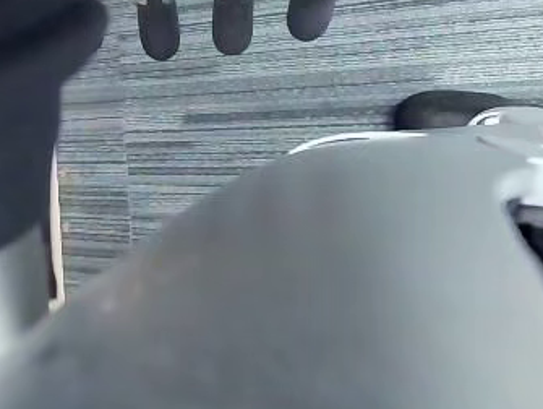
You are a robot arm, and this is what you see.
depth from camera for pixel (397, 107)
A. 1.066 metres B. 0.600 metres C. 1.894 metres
B. 0.600 metres
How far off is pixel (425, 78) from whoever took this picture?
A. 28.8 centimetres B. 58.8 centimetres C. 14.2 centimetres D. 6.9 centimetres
B. 58.8 centimetres
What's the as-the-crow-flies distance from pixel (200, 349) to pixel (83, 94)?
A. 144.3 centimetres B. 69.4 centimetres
B. 69.4 centimetres
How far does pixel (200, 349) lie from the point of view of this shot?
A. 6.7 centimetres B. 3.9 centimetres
A. 6.7 centimetres
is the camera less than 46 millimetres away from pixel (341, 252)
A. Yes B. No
B. No
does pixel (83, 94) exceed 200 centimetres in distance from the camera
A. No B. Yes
A. No
